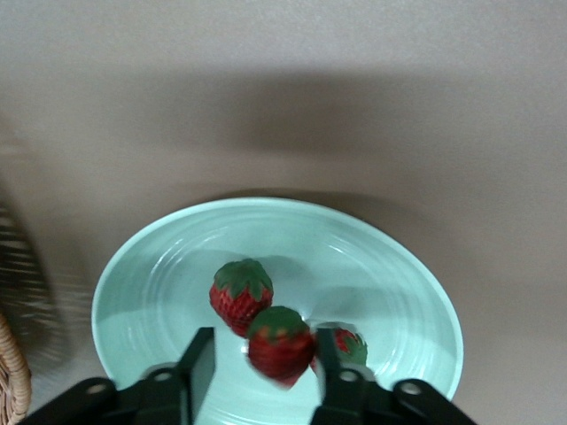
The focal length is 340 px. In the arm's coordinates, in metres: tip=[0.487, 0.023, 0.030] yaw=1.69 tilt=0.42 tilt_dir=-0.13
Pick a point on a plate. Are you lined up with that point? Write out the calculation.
Plate: pixel (335, 269)
Going straight down, the gripper lands at: (264, 346)
Error right in the picture ≈ 0.033 m
Error up in the picture ≈ 0.022 m
Picture right, in the arm's axes = (cos(yaw), sin(yaw)) = (cos(1.69), sin(1.69)) = (-0.119, 0.993)
Picture up, in the arm's axes = (-sin(yaw), cos(yaw)) = (-0.993, -0.119)
Move = error right * picture right + error up * picture up = 0.033 * (-0.119, 0.993) + 0.022 * (-0.993, -0.119) = (-0.026, 0.030) m
Goal = tip + move = (0.487, 0.023) + (-0.026, 0.030) = (0.461, 0.053) m
Length of the move = sqrt((-0.026)^2 + 0.030^2) = 0.040 m
Lined up (within 0.02 m)? 0.040 >= 0.02, so no
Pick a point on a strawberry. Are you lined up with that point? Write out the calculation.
Strawberry: pixel (241, 292)
Going straight down, the gripper lands at: (264, 346)
Error right in the picture ≈ -0.011 m
Error up in the picture ≈ 0.028 m
Picture right, in the arm's axes = (cos(yaw), sin(yaw)) = (cos(1.69), sin(1.69)) = (-0.119, 0.993)
Picture up, in the arm's axes = (-sin(yaw), cos(yaw)) = (-0.993, -0.119)
Move = error right * picture right + error up * picture up = -0.011 * (-0.119, 0.993) + 0.028 * (-0.993, -0.119) = (-0.026, -0.014) m
Goal = tip + move = (0.487, 0.023) + (-0.026, -0.014) = (0.461, 0.009) m
Length of the move = sqrt((-0.026)^2 + (-0.014)^2) = 0.030 m
Lined up (within 0.02 m)? 0.030 >= 0.02, so no
